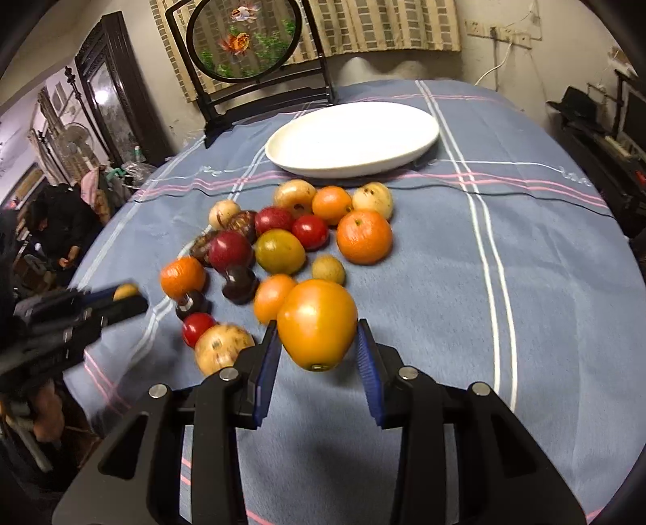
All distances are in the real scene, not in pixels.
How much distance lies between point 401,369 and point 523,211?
0.22m

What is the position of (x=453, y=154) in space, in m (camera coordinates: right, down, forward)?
(0.174, -0.142, 0.267)

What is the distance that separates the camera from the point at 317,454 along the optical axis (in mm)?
114

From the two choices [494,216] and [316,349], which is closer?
[316,349]

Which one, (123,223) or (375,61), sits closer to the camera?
(123,223)

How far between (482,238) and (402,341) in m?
0.12

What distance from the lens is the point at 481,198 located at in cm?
20.7

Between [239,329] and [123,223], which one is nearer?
[239,329]

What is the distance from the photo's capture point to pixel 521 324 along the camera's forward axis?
0.13m

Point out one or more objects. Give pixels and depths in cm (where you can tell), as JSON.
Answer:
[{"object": "large orange fruit", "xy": [317, 324], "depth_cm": 9.7}, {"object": "round fish-painting screen", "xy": [241, 38]}, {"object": "blue cloth", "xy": [545, 259]}]

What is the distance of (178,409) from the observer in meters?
0.06

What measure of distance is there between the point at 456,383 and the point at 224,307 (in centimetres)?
19.0

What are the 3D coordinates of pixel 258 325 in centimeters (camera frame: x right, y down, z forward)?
(-4.8, 4.8, 18.6)

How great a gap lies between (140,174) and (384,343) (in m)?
1.48

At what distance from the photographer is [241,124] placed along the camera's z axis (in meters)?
0.58

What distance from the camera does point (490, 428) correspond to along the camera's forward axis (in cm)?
4.5

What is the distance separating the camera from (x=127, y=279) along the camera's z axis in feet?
0.92

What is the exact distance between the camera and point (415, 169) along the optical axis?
0.871ft
